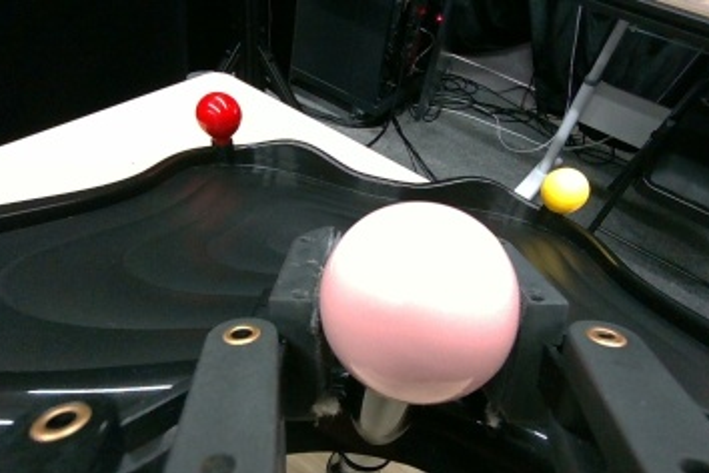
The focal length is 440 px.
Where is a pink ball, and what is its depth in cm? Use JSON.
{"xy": [419, 301], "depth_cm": 7.0}
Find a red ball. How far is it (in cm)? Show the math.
Pixel: (217, 115)
Opposite edges: (201, 99), (233, 131)
Size in pixels = sqrt((233 - 201)^2 + (131 - 99)^2) = 45 px
Real size: about 3.0 cm
Depth = focal length * real size / size in pixels = 440 * 3.0 / 45 = 29.3 cm
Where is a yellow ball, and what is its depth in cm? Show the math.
Pixel: (565, 189)
Opposite edges: (548, 207), (582, 173)
Size in pixels = sqrt((582 - 548)^2 + (207 - 173)^2) = 48 px
Real size: about 3.2 cm
Depth = focal length * real size / size in pixels = 440 * 3.2 / 48 = 29.3 cm
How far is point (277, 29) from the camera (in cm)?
147.2
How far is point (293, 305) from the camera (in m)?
0.07
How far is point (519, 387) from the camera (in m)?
0.08
